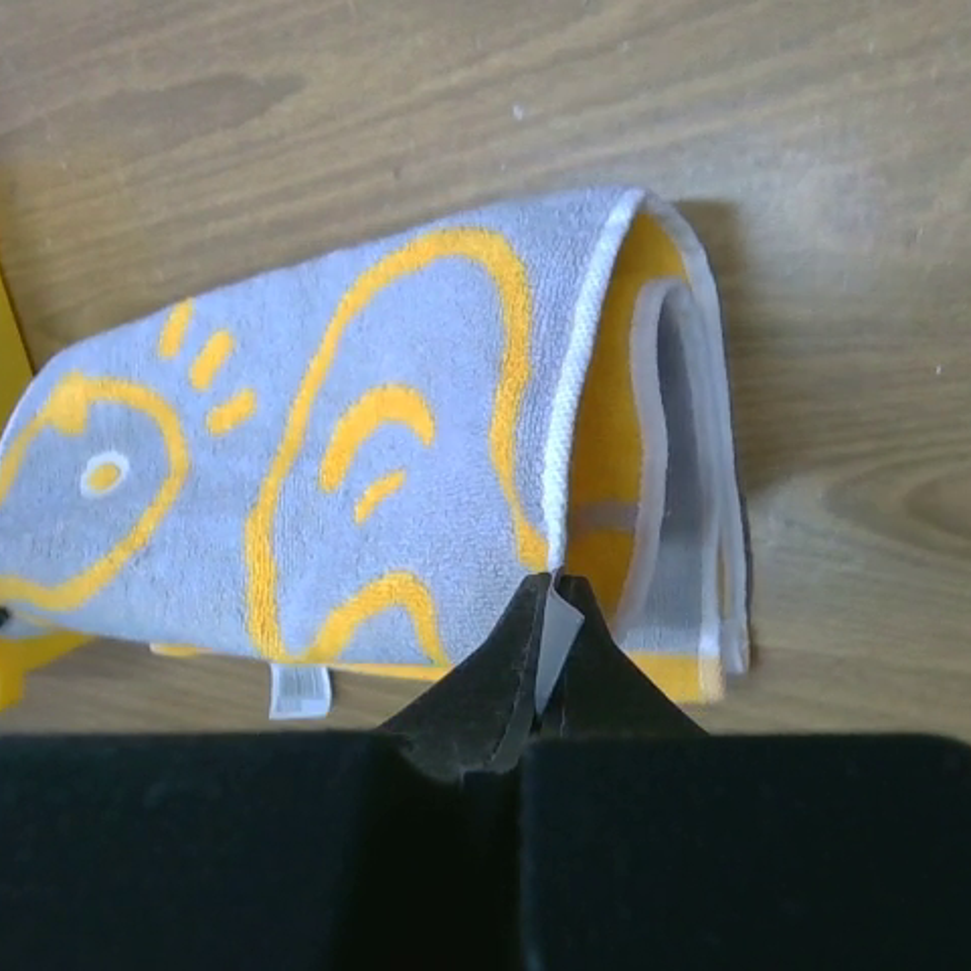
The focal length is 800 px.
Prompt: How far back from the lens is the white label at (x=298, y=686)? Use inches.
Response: 12.3 in.

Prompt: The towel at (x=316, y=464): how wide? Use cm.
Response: 11.1 cm.

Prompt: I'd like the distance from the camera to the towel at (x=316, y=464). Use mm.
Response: 211 mm.

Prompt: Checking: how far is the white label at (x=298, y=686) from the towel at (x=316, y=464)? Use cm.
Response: 14.0 cm.

